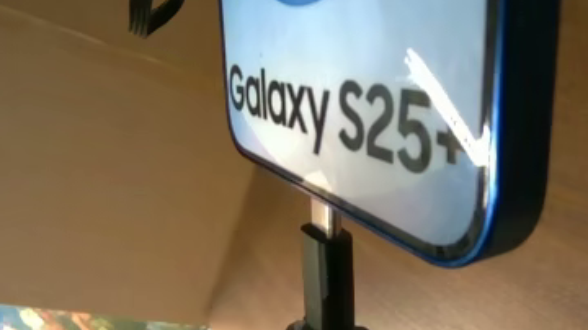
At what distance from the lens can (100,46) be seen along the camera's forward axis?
75.7cm

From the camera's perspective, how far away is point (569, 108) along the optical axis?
0.393 m

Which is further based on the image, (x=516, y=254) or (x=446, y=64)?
(x=516, y=254)

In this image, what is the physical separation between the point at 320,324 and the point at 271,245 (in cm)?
69.2

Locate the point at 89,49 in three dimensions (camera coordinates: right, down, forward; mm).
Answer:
(-281, -159, 754)

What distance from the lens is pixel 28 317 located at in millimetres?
2392

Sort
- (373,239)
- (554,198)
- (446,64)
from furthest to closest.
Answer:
(373,239)
(554,198)
(446,64)

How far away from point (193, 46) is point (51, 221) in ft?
1.081

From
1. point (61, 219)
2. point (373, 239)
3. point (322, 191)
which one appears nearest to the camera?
point (322, 191)

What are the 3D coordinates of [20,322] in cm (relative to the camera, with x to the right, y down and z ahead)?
(-116.4, 67.5, 237.3)

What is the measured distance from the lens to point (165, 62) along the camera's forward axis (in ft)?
2.597

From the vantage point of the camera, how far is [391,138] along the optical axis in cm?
6.1

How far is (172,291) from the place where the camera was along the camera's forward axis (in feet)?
2.955

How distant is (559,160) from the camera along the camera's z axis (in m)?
0.389

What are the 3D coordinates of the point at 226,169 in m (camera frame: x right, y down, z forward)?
(-0.107, 0.006, 0.868)

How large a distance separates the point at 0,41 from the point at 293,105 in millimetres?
758

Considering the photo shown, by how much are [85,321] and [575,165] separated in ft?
8.112

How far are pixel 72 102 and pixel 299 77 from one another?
0.758m

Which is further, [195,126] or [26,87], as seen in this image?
[195,126]

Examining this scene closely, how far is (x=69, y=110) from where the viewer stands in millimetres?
769

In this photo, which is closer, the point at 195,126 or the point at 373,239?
the point at 373,239

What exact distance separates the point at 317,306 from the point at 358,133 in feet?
0.115

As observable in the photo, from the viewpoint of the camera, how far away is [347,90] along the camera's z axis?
6.8 cm
